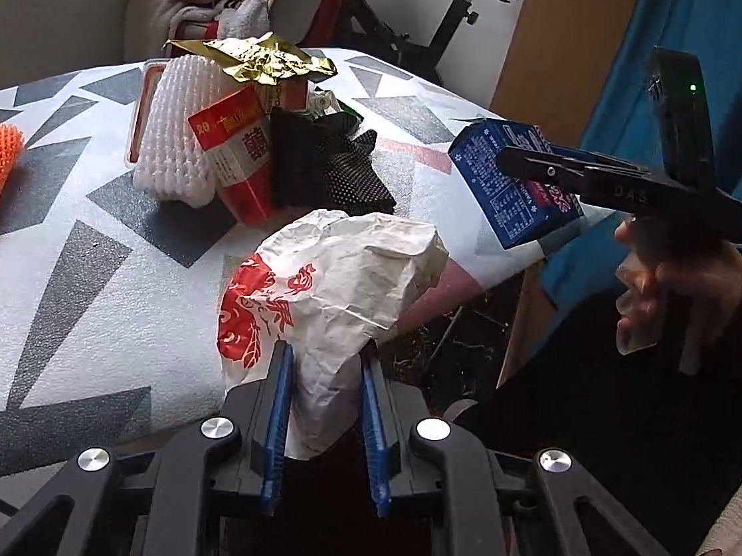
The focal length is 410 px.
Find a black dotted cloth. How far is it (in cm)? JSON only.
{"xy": [323, 168], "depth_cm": 32.5}
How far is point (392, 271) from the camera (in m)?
0.130
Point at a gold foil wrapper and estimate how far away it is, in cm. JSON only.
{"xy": [267, 60], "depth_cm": 30.1}
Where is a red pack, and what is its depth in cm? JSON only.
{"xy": [230, 129], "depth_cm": 26.1}
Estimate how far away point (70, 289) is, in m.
0.221
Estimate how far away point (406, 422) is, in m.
0.085
